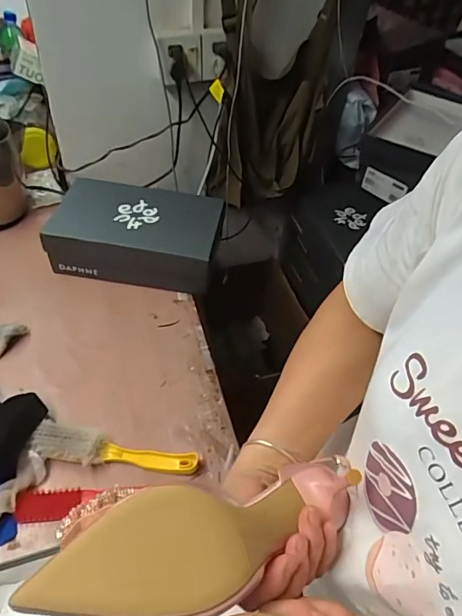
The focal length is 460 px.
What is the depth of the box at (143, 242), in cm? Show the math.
Edges: (44, 225), (216, 251)
True size parallel to the image plane ~ 33.2 cm
Size in pixels = sqrt((216 - 44)**2 + (251 - 225)**2) = 174 px
Depth = focal length * true size / size in pixels = 460 * 33.2 / 174 = 87.8 cm
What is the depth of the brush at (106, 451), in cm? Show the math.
Edges: (33, 434), (195, 473)
True size parallel to the image plane ~ 22.6 cm
Size in pixels = sqrt((195 - 33)**2 + (473 - 434)**2) = 167 px
Depth = focal length * true size / size in pixels = 460 * 22.6 / 167 = 62.3 cm
